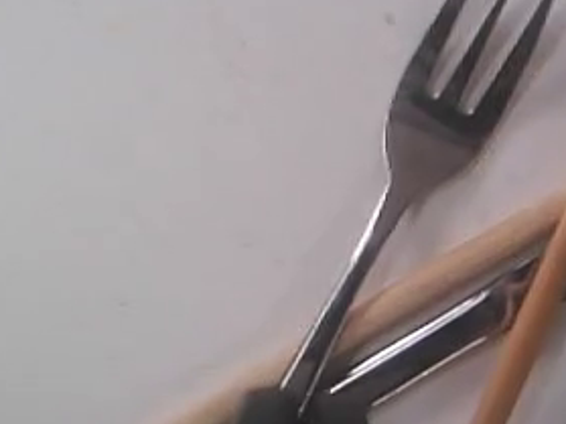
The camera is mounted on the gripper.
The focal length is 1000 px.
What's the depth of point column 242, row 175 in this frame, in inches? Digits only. 9.4
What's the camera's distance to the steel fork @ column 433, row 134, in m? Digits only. 0.227
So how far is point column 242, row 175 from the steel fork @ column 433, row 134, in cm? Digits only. 4.6
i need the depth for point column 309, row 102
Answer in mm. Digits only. 237
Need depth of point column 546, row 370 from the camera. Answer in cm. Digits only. 22.6
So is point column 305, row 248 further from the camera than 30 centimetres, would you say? Nope.
